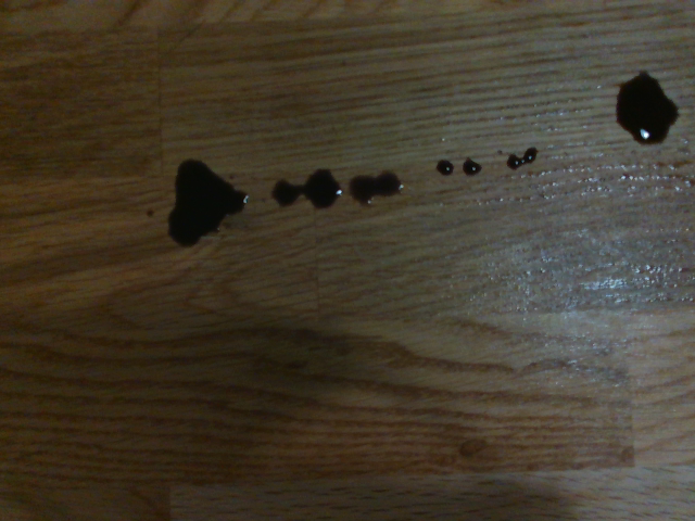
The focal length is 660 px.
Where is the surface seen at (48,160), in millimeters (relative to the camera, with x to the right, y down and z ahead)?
(-136, -43, 302)

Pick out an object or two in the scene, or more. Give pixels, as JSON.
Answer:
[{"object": "spill", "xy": [326, 189]}]

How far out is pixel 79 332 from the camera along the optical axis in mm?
295

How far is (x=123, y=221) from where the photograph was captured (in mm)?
298

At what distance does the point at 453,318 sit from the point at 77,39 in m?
0.21

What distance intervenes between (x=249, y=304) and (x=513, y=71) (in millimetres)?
159

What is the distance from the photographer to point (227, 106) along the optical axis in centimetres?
30.1

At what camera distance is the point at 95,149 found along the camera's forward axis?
0.30 metres

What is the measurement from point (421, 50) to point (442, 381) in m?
0.15

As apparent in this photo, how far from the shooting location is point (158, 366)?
0.29m

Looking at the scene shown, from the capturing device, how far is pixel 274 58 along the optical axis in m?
0.30

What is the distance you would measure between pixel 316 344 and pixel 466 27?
15.8 centimetres

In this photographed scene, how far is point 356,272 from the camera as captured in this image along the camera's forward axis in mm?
294

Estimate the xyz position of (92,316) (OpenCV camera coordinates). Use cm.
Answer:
(-11.4, 2.8, 29.5)

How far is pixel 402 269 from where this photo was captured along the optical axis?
29.4cm
